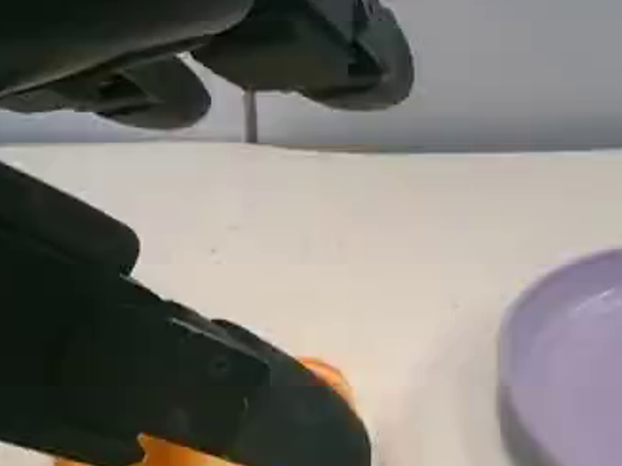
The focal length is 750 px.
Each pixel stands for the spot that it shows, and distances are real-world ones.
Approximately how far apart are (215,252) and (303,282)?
56mm

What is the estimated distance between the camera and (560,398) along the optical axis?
0.957 ft

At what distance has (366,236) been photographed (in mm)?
423

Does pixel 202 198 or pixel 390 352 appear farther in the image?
pixel 202 198

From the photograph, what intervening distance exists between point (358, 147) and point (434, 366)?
9.60 inches

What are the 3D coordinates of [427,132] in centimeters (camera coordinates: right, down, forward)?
(8.1, -7.1, 53.2)

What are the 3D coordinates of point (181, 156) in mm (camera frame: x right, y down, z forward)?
(-91, -54, 520)

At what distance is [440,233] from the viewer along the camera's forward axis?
42.7cm

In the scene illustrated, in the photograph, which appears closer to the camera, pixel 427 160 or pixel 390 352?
pixel 390 352

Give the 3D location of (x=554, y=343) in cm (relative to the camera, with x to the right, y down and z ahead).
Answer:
(10.1, 4.6, 32.0)

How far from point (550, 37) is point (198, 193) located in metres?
0.249

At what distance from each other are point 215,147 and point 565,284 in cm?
27.6

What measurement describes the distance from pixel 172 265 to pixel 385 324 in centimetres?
11.9

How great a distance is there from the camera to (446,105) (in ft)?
1.710

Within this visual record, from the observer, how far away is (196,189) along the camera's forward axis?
474 millimetres

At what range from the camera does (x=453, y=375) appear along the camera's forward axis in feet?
1.055

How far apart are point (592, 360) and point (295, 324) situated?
127mm

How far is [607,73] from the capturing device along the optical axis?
499 mm

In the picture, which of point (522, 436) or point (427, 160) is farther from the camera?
point (427, 160)

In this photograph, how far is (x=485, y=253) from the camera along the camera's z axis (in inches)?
15.99

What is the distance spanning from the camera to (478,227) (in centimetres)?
43.1
